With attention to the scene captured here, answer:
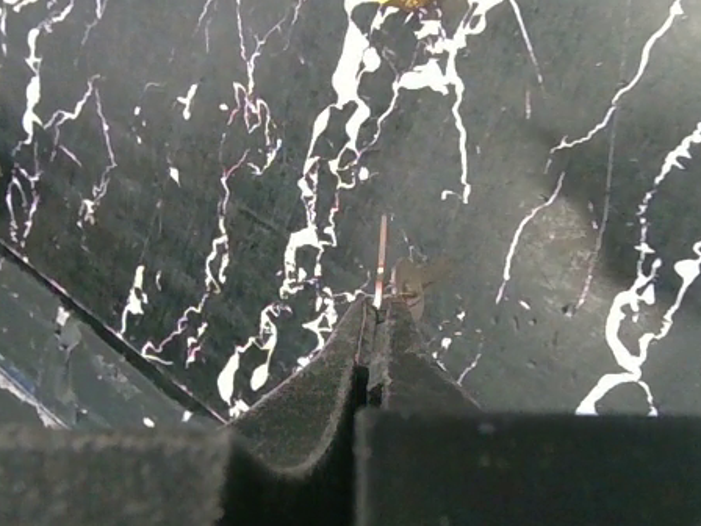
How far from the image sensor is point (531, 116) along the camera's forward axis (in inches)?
8.96

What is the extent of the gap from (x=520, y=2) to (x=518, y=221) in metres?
0.07

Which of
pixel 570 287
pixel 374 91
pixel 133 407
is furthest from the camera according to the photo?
pixel 133 407

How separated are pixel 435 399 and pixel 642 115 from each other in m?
0.16

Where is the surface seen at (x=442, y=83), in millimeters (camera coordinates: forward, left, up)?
(241, -33, 65)

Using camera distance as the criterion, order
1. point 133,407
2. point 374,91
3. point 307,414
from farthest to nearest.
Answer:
point 133,407 → point 374,91 → point 307,414

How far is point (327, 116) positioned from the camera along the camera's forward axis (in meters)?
0.27

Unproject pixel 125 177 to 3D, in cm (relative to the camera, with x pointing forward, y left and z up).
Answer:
(33.2, 10.6, 4.1)

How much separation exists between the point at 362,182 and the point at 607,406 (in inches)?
4.89

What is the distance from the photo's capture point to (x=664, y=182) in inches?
8.28

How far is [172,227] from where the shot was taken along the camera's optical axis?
1.061ft

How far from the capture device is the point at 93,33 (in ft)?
1.05

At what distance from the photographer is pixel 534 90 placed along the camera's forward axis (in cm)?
22.5

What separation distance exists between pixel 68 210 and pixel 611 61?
0.894 ft

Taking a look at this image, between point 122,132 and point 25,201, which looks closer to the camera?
point 122,132

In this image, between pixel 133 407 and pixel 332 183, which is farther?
pixel 133 407

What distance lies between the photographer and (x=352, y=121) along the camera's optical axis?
26.3 centimetres

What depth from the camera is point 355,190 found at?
0.27 meters

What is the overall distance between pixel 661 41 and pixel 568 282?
8.5 cm

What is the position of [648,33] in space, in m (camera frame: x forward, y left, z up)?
(0.203, -0.094, 0.072)

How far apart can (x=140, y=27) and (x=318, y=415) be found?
0.27 metres

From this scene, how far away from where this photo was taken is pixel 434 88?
0.798ft

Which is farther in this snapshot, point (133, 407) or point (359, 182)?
point (133, 407)
